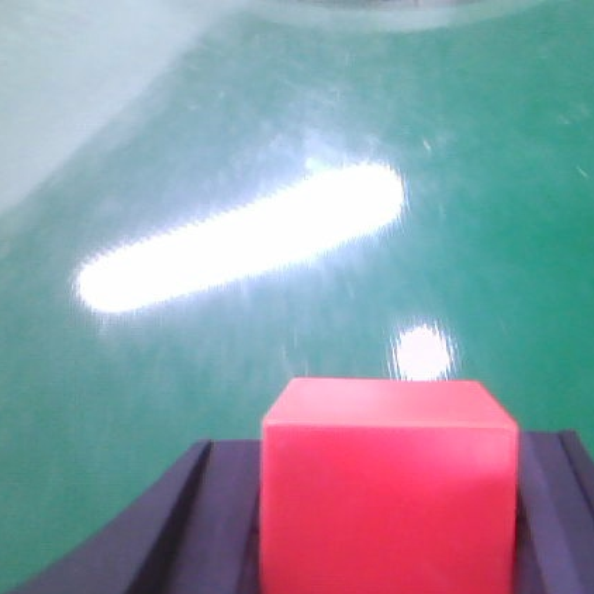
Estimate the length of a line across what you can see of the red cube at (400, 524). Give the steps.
Real size ~ 3.5 cm
Edges: (260, 522), (513, 527)
Size in pixels = sqrt((513 - 260)**2 + (527 - 522)**2) = 253 px
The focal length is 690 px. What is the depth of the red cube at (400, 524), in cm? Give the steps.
Depth = focal length * real size / size in pixels = 690 * 3.5 / 253 = 9.5 cm
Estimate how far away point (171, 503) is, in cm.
9.3
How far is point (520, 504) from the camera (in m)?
0.096
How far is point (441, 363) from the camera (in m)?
0.384
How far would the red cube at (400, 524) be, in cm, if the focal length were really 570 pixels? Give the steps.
Depth = focal length * real size / size in pixels = 570 * 3.5 / 253 = 7.9 cm
